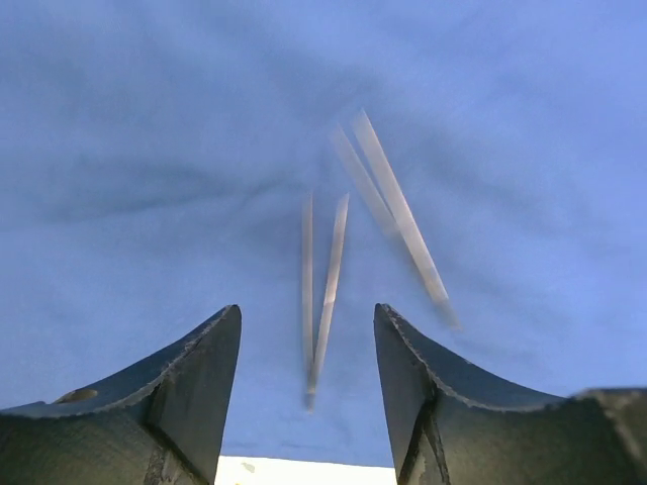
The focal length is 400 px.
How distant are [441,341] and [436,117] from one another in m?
0.130

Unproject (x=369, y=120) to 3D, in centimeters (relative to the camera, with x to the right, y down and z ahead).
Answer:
(1.9, -6.0, 18.9)

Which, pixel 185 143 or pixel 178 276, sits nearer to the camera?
pixel 185 143

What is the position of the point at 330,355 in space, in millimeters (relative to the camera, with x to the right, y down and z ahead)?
(0, 64, 231)

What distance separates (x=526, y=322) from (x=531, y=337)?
12mm

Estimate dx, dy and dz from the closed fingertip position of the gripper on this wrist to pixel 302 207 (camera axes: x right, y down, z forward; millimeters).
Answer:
(-6, -44, 52)

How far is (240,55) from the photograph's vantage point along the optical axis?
0.174 m

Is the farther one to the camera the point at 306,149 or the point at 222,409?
the point at 306,149

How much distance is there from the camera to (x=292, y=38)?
0.174m

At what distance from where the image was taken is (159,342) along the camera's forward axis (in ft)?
0.704

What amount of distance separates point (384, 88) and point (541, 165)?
0.307 feet

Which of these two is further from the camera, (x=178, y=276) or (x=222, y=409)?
(x=178, y=276)

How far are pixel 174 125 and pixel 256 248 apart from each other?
7.0 cm

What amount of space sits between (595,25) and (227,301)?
22.8 centimetres

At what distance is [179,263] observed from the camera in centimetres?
20.1

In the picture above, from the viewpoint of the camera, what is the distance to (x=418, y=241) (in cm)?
21.3

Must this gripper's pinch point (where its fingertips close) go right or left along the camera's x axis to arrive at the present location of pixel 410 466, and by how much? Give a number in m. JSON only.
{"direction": "right", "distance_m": 0.027}

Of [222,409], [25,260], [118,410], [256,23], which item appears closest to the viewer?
[118,410]

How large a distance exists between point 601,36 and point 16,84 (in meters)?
0.268

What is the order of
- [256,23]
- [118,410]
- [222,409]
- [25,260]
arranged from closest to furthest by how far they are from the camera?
[118,410]
[222,409]
[256,23]
[25,260]

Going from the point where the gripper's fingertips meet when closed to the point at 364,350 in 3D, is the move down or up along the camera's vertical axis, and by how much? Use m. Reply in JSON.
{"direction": "down", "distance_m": 0.037}

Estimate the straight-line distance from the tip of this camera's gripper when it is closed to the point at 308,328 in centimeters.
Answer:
7.9

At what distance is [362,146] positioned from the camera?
19.3 cm

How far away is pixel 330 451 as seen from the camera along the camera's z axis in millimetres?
259

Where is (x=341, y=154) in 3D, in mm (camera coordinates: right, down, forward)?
(5, -45, 193)

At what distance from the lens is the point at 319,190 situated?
19.8cm

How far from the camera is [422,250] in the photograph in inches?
8.47
